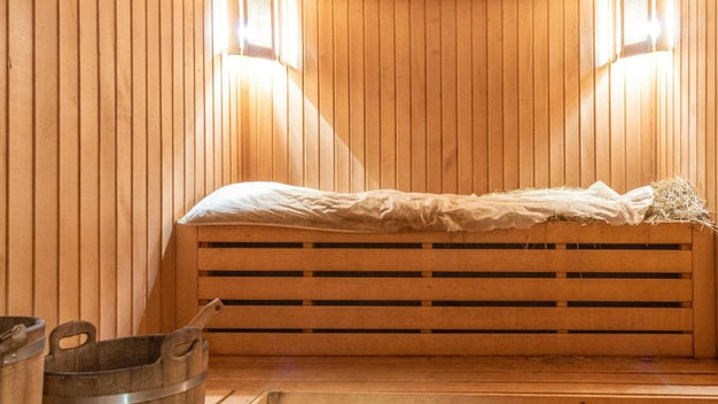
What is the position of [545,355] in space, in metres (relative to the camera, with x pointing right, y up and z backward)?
(0.89, -0.73, -2.65)

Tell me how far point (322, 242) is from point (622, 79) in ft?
7.67

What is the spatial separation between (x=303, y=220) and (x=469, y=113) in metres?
1.62

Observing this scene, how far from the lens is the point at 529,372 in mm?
2429

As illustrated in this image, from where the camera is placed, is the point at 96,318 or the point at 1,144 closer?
the point at 1,144

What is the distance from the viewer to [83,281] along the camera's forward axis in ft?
7.69

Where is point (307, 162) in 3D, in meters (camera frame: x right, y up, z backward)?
(-0.32, 0.27, -4.13)

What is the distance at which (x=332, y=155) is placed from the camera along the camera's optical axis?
410 cm

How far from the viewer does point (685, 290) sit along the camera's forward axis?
2520mm

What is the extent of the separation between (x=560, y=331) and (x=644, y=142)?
171cm

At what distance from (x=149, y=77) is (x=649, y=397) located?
8.32 feet

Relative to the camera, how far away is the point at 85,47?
2.38 m

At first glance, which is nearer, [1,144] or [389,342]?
[1,144]

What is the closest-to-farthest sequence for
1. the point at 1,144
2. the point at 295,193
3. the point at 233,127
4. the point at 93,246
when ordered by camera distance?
1. the point at 1,144
2. the point at 93,246
3. the point at 295,193
4. the point at 233,127

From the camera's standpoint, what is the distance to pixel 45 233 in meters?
2.14

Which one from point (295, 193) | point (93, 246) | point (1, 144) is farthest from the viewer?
point (295, 193)

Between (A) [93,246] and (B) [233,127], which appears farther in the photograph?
(B) [233,127]

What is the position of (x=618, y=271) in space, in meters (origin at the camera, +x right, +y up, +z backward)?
(1.24, -0.33, -2.58)

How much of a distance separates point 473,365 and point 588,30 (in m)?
2.48

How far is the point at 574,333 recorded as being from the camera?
263cm

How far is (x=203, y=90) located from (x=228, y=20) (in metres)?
0.54

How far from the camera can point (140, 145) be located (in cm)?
276

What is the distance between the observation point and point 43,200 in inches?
83.8
